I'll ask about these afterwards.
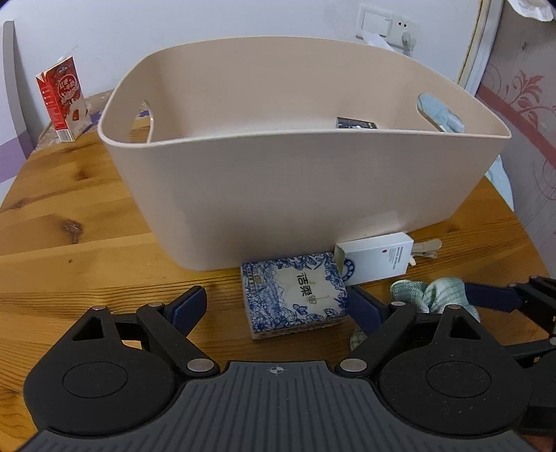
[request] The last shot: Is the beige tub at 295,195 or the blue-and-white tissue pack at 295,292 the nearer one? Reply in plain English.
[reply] I'd say the beige tub.
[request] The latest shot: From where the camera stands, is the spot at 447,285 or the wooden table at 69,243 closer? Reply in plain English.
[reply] The spot at 447,285.
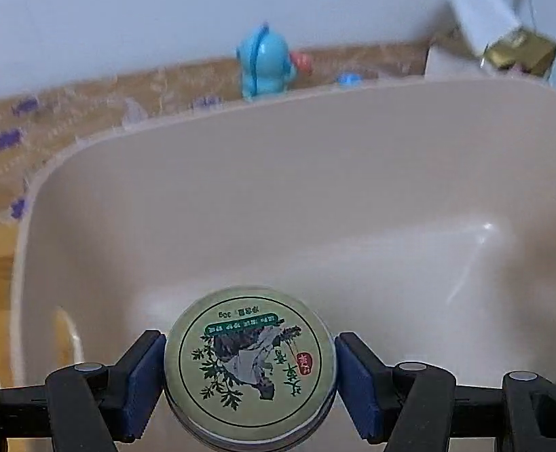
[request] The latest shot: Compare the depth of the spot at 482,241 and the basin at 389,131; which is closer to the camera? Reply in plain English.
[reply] The basin at 389,131 is closer.
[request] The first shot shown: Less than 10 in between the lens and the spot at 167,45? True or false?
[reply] false
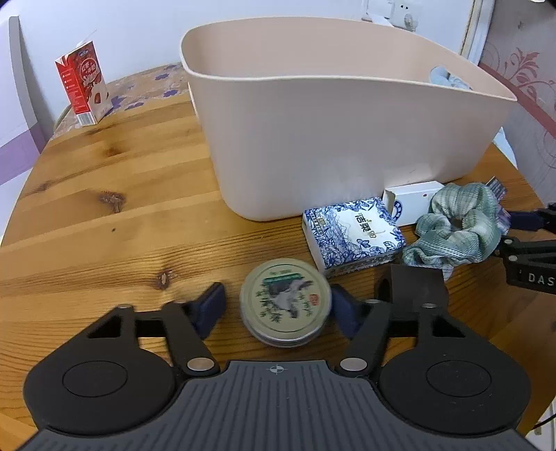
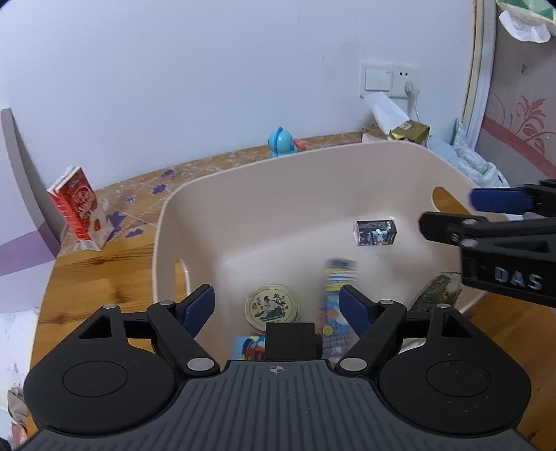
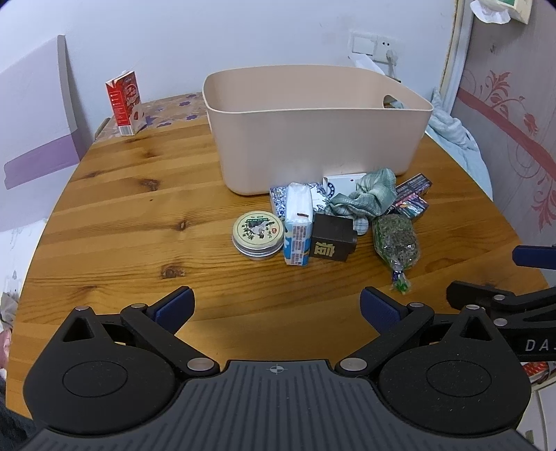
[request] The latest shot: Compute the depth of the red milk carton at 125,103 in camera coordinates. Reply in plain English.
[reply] About 15.5 in from the camera.
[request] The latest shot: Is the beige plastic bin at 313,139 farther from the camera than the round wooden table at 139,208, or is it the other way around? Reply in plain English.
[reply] The round wooden table, by depth.
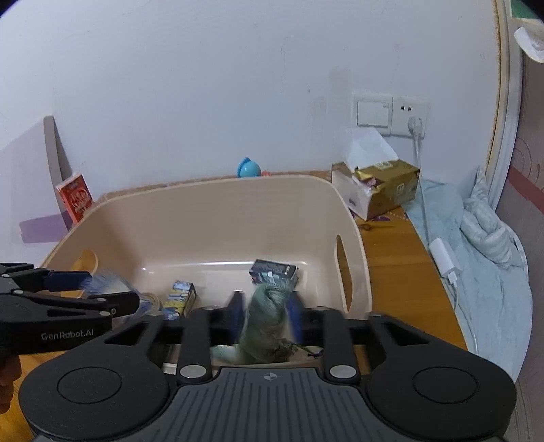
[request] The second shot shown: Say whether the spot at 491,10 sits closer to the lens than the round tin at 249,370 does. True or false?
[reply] false
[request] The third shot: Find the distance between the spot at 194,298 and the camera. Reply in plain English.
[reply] Depth: 6.4 in.
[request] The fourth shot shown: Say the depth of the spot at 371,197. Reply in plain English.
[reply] About 12.5 in.
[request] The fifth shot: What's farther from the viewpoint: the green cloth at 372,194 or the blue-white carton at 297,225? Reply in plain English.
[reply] The green cloth is the more distant one.
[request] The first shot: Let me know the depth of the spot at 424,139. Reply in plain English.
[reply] It's roughly 4.0 in from the lens.
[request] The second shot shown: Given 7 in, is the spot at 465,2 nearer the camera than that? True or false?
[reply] false
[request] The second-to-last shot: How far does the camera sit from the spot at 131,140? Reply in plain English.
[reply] I'd estimate 17.1 in.
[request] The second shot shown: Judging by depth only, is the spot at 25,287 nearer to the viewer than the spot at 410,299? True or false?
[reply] true
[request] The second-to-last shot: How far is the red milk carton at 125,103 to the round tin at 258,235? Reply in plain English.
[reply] Roughly 15.6 in in a straight line.
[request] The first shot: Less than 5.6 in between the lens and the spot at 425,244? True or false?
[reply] false
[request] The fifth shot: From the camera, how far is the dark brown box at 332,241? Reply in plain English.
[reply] Looks like 9.3 in.
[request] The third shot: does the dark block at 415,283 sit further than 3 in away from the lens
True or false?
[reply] true
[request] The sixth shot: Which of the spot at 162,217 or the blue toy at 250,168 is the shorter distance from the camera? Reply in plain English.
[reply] Should be the spot at 162,217.
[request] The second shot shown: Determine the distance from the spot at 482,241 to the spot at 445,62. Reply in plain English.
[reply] 7.5 in or so.
